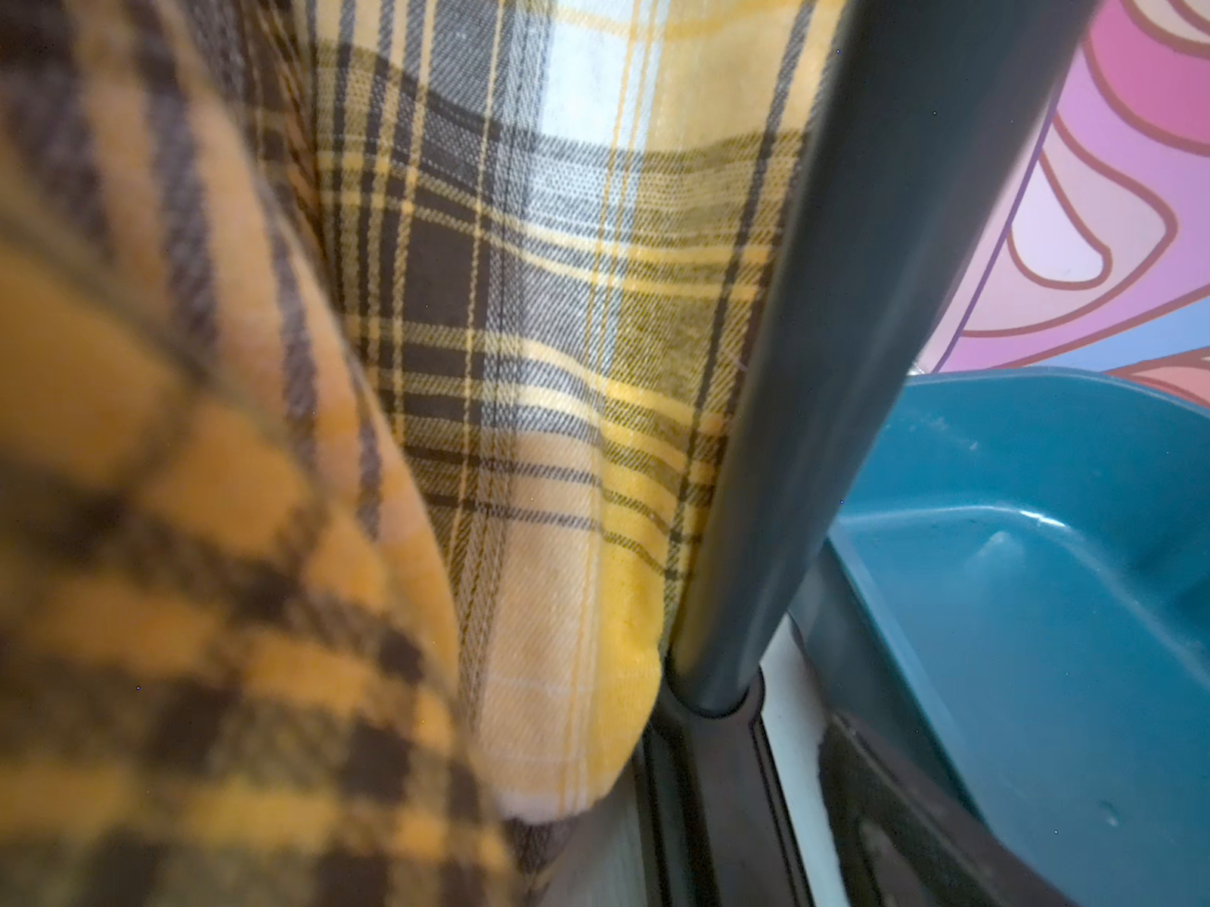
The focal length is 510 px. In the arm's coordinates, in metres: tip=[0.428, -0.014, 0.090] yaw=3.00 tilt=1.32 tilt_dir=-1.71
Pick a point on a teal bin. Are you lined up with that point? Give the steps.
Teal bin: pixel (1095, 589)
Where the gripper would land, going straight down: (575, 855)
Offset right in the picture ≈ 0.205 m
Offset up in the picture ≈ 0.083 m
Picture right, in the arm's axes = (cos(yaw), sin(yaw)) = (cos(3.00), sin(3.00)) = (-0.990, 0.141)
Picture up, in the arm's axes = (-sin(yaw), cos(yaw)) = (-0.141, -0.990)
Move = offset right * picture right + offset up * picture up = 0.205 * (-0.990, 0.141) + 0.083 * (-0.141, -0.990) = (-0.215, -0.053) m
Goal = tip + move = (0.428, -0.014) + (-0.215, -0.053) = (0.213, -0.067) m
Distance to move = sqrt((-0.215)^2 + (-0.053)^2) = 0.221 m
Lined up (within 0.02 m)? 0.221 >= 0.02, so no
